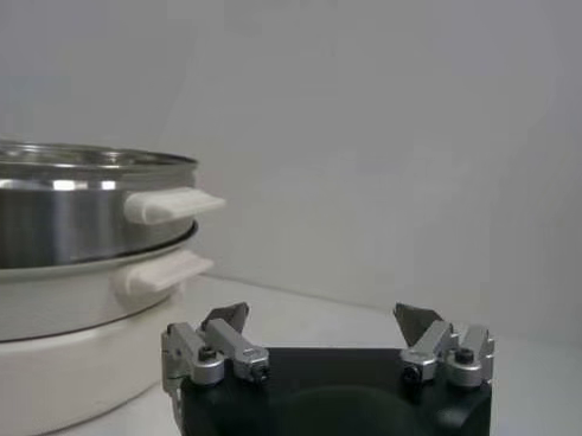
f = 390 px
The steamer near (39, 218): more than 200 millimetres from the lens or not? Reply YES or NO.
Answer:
YES
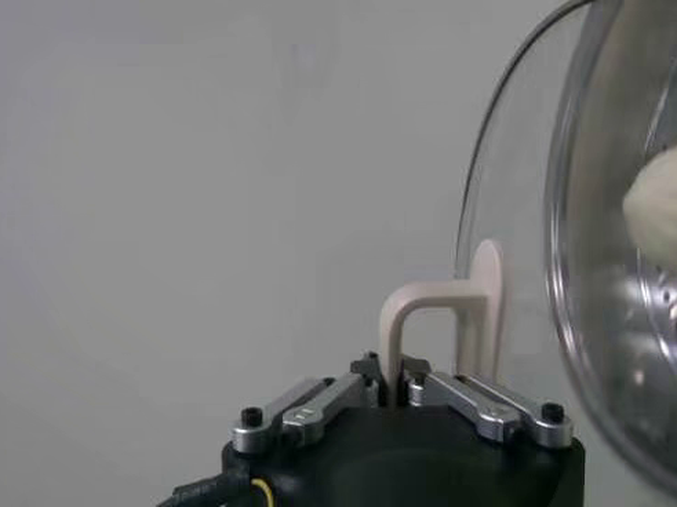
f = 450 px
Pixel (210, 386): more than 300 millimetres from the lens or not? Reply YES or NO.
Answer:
YES
